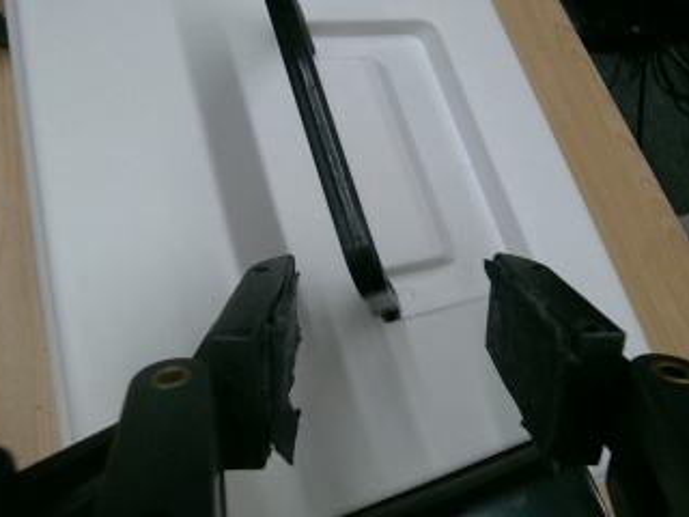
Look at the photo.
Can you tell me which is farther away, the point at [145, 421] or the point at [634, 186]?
The point at [634, 186]

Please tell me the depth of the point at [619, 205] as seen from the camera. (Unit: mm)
About 368 millimetres

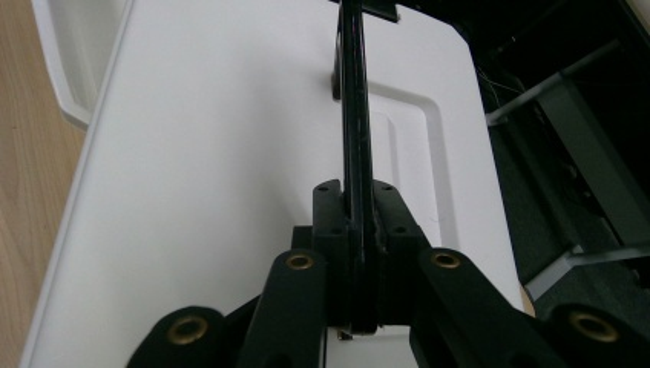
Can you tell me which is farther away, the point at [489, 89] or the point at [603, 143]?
The point at [489, 89]

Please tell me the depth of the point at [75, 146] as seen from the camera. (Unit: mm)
About 278 millimetres

